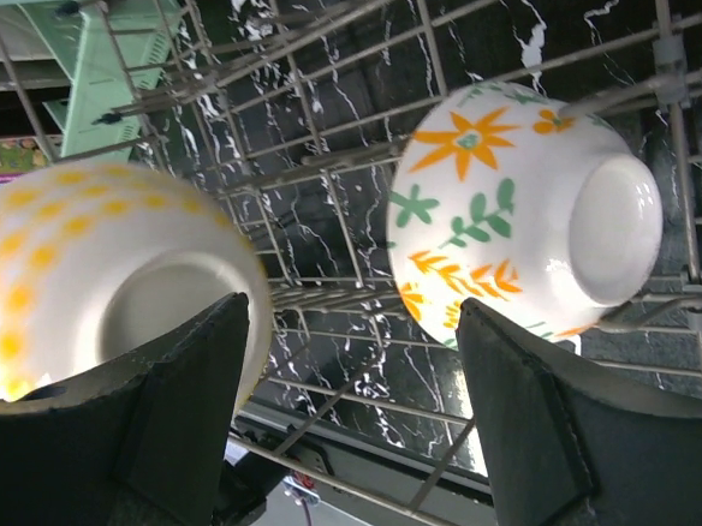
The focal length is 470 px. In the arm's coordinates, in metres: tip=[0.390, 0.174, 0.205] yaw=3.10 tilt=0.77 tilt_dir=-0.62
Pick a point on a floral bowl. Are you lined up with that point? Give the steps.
Floral bowl: at (513, 223)
Spot straight below the gripper: (417, 259)
Error right in the picture: about 0.030 m
Error up in the picture: about 0.020 m
Picture right, in the arm's axes = (cos(yaw), sin(yaw)) = (cos(3.10), sin(3.10)) = (-0.999, 0.042)
Picture up, in the arm's axes = (-sin(yaw), cos(yaw)) = (-0.042, -0.999)
Move = error right * picture right + error up * picture up = 0.030 * (-0.999, 0.042) + 0.020 * (-0.042, -0.999) = (-0.031, -0.019) m
Goal = tip + move = (0.390, 0.174) + (-0.031, -0.019) = (0.359, 0.155) m
Length of the move = sqrt((-0.031)^2 + (-0.019)^2) = 0.036 m
Lined up (within 0.02 m)? 0.036 >= 0.02, so no
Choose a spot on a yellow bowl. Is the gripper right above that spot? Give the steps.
Yellow bowl: at (97, 266)
Spot straight below the gripper: (417, 259)
Error right in the picture: about -0.046 m
Error up in the picture: about 0.023 m
Picture right, in the arm's axes = (cos(yaw), sin(yaw)) = (cos(3.10), sin(3.10)) = (-0.999, 0.042)
Picture up, in the arm's axes = (-sin(yaw), cos(yaw)) = (-0.042, -0.999)
Move = error right * picture right + error up * picture up = -0.046 * (-0.999, 0.042) + 0.023 * (-0.042, -0.999) = (0.045, -0.025) m
Goal = tip + move = (0.390, 0.174) + (0.045, -0.025) = (0.435, 0.149) m
Length of the move = sqrt(0.045^2 + (-0.025)^2) = 0.051 m
Lined up (within 0.02 m)? 0.051 >= 0.02, so no
